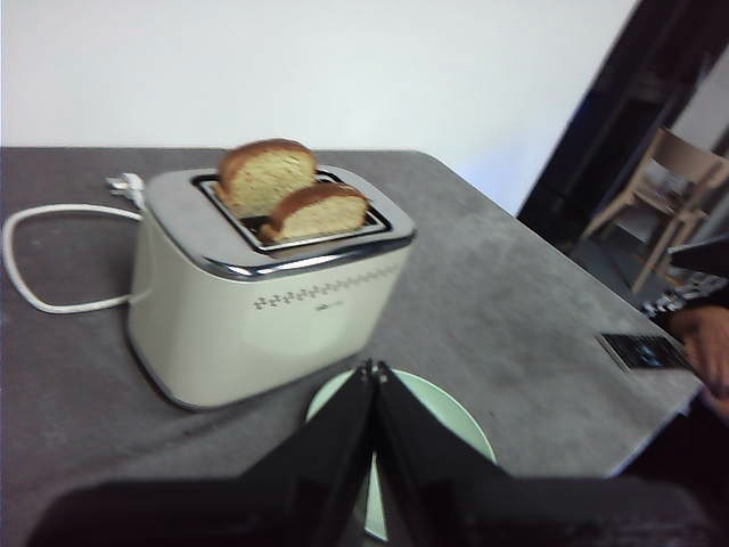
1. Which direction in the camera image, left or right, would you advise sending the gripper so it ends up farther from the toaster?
right
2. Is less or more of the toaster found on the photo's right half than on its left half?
less
